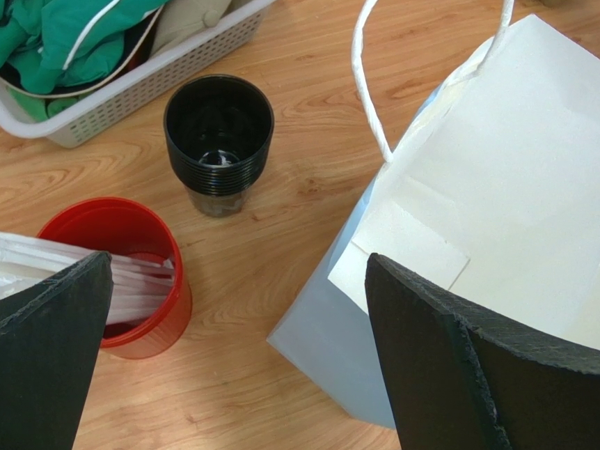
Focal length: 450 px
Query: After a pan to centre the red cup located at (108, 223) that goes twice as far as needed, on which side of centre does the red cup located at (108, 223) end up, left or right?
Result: Right
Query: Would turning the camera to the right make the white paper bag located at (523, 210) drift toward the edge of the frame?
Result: No
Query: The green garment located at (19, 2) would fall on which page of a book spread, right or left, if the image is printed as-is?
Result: Left
